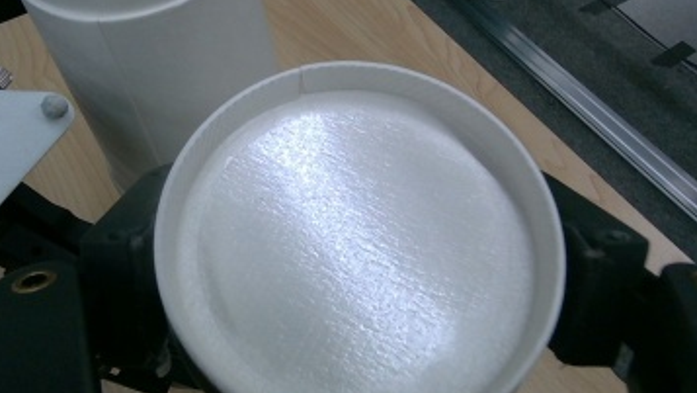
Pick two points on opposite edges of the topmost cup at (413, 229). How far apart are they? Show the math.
True span ≈ 7.1 cm
Edge pixels: (155, 229), (561, 229)
Span in the image = 561 − 155 = 406 px
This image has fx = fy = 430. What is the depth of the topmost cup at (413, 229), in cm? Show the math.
Depth = focal length × true span ÷ span in the image = 430 × 7.1 ÷ 406 = 7.5 cm
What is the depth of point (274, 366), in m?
0.07
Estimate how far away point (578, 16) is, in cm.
128.7
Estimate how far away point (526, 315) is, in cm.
7.1
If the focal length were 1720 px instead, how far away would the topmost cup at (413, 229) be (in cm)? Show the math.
Depth = focal length × true span ÷ span in the image = 1720 × 7.1 ÷ 406 = 30.1 cm
